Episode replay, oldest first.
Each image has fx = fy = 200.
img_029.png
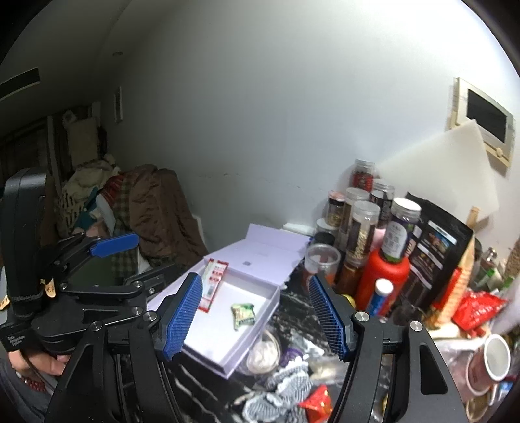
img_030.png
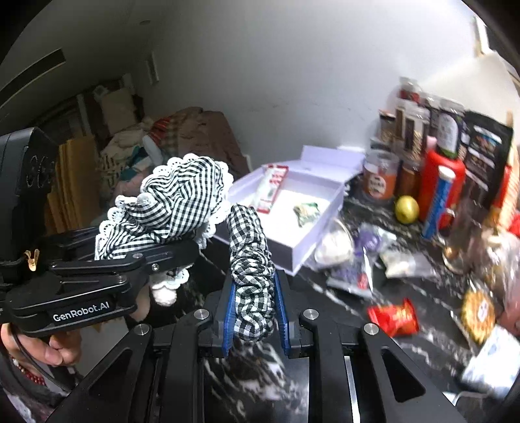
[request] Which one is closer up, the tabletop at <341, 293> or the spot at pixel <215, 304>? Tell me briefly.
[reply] The spot at pixel <215, 304> is nearer.
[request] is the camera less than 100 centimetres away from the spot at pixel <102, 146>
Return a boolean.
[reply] False
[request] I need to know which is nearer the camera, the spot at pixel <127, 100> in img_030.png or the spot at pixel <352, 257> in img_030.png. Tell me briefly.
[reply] The spot at pixel <352, 257> in img_030.png, I think.
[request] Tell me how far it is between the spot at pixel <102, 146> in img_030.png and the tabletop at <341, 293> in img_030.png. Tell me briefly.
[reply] roughly 356.2 centimetres
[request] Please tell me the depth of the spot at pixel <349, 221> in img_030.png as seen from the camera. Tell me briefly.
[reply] About 37.9 centimetres.
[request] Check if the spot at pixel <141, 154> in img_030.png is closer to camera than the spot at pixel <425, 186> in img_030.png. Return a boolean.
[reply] False
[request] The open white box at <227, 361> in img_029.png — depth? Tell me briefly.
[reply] About 26.3 centimetres.
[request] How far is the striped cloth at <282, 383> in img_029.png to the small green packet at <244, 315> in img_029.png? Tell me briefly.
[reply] Around 19.6 centimetres, point to point.
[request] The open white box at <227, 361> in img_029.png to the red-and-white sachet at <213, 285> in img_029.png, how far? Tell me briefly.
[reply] Best guess: 21.5 centimetres.
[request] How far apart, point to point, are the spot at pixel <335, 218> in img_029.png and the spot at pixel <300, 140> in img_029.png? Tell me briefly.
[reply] Straight line: 26.3 centimetres.
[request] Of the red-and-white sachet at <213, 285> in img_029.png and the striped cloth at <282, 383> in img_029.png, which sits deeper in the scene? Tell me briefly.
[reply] It's the red-and-white sachet.
